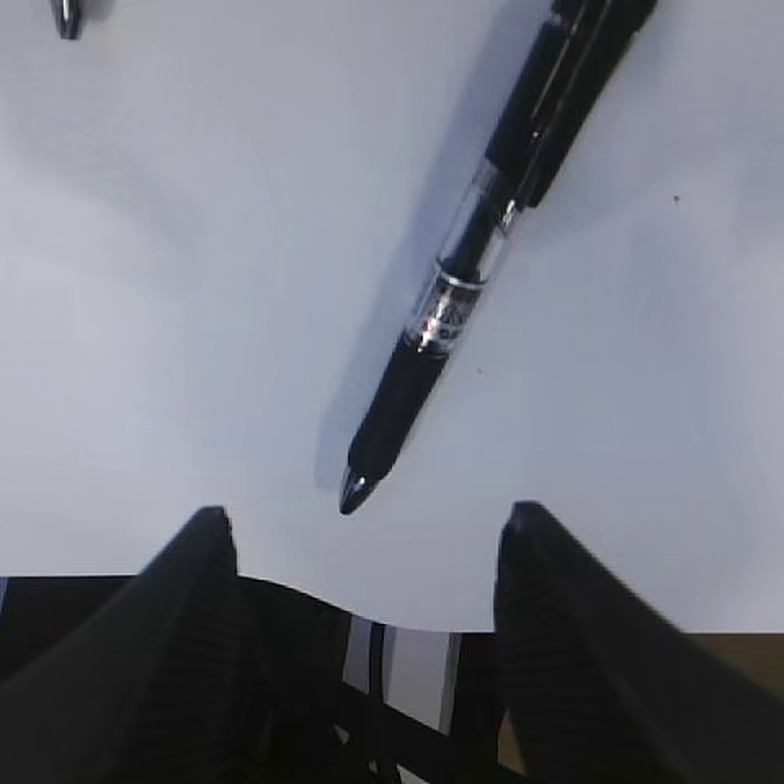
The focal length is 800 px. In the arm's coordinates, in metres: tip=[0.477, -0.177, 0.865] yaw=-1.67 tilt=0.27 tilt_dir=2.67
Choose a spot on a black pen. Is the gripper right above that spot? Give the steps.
Black pen: at (585, 36)
Where the gripper would land: (387, 279)
Gap right in the image ≈ 0.032 m
Gap up in the image ≈ 0.053 m
Image right, in the arm's axes = (cos(yaw), sin(yaw)) = (cos(-1.67), sin(-1.67)) = (-0.099, -0.995)
Image up, in the arm's axes = (-sin(yaw), cos(yaw)) = (0.995, -0.099)
Move = gap right × image right + gap up × image up = 0.032 × (-0.099, -0.995) + 0.053 × (0.995, -0.099) = (0.050, -0.037) m
Target = tip + move = (0.477, -0.177) + (0.050, -0.037) = (0.527, -0.214) m
Length of the move = √(0.050² + (-0.037)²) = 0.062 m
Lined up (within 0.02 m)? 0.062 ≥ 0.02, so no
